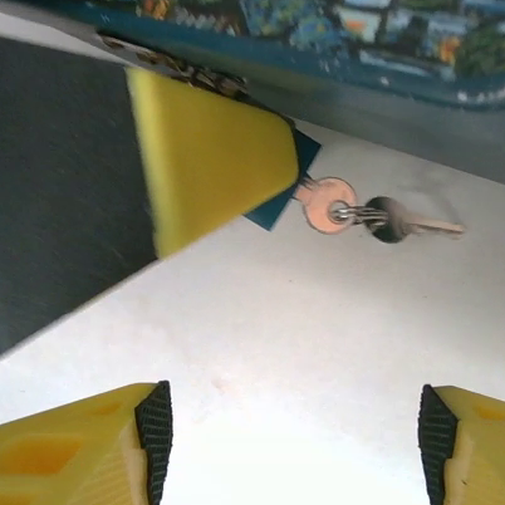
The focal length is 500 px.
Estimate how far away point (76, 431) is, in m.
0.072
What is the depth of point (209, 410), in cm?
17.6
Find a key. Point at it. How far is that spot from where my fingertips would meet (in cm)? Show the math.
Where the fingertips would meet: at (296, 408), depth ≈ 9.4 cm
Key: at (325, 197), depth ≈ 16.0 cm
Ahead = object depth - fingertip depth = 16.0 - 9.4 = 6.6 cm
Right of the fingertips ≈ 1.1 cm
Down from the fingertips ≈ -4.5 cm
Straight-line distance = √(ahead² + right² + down²) = √(6.6² + 1.1² + (-4.5)²) = 8.1 cm
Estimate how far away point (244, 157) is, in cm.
10.9
